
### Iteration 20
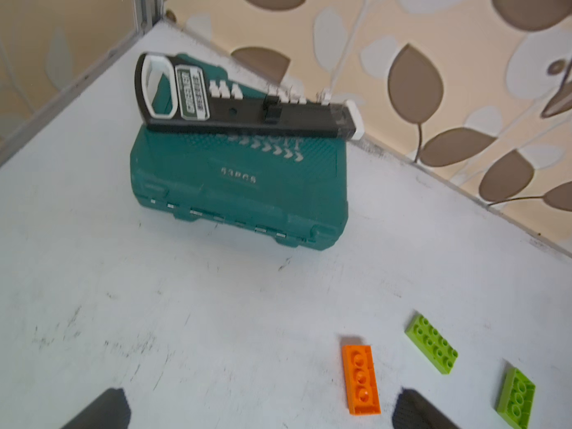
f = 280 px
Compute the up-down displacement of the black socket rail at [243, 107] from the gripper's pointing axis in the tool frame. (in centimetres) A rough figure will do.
8 up

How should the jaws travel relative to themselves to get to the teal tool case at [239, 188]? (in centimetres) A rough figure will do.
2 to the left, 1 up, 23 forward

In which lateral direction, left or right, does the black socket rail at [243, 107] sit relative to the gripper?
left


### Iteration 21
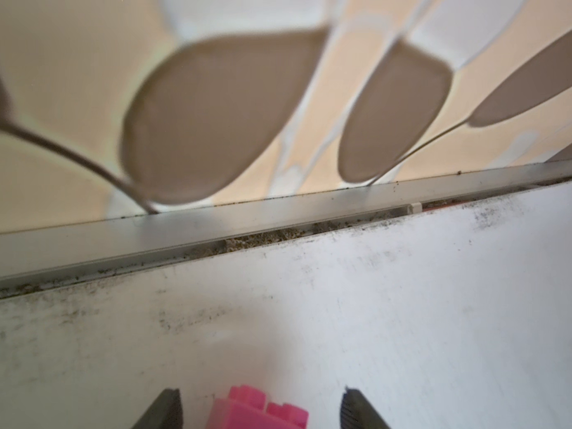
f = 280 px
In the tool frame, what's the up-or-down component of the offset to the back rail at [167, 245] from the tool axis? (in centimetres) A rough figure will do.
3 up


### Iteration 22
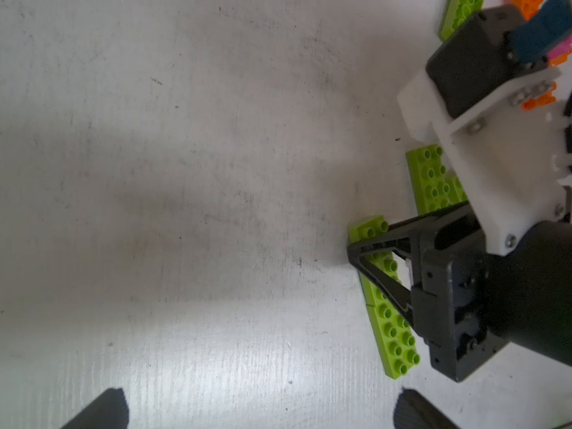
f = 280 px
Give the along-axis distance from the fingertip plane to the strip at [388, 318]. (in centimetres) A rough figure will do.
11


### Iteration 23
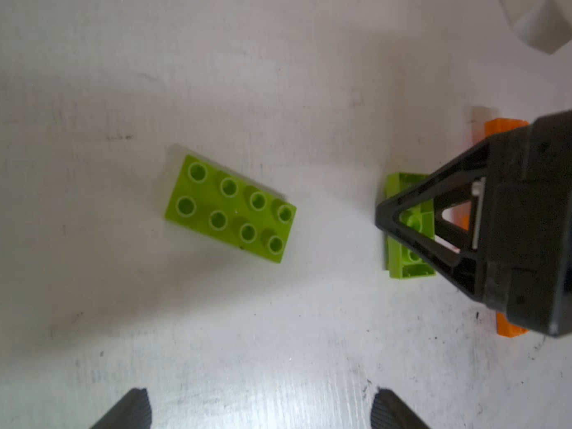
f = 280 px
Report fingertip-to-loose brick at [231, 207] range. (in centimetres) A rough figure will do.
8


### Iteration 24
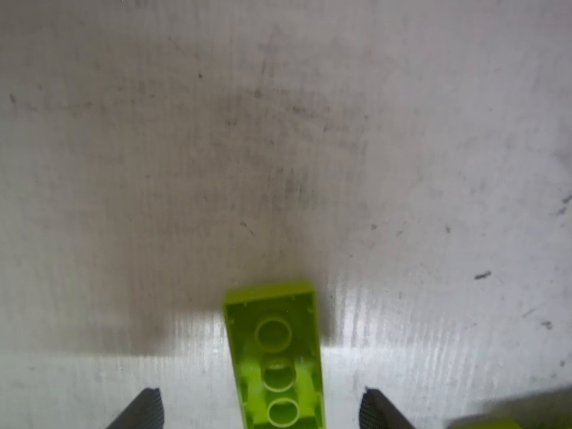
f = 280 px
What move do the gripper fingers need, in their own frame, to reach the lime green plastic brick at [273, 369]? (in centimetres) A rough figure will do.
0 to the right, 1 up, 1 forward

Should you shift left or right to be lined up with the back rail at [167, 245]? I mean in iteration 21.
left

